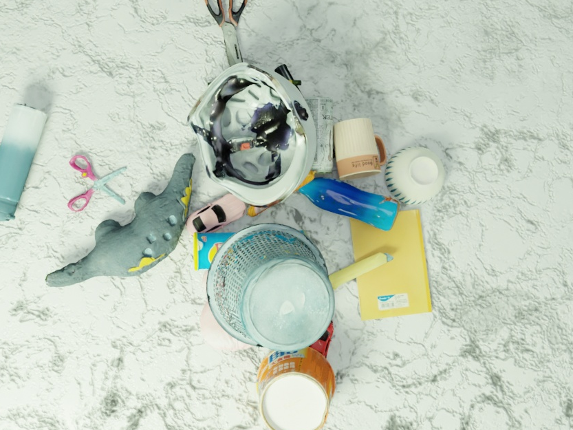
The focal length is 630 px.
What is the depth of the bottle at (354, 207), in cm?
121.7
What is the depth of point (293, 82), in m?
1.236
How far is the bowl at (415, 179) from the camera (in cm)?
124.0
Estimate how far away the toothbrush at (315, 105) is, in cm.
125.4
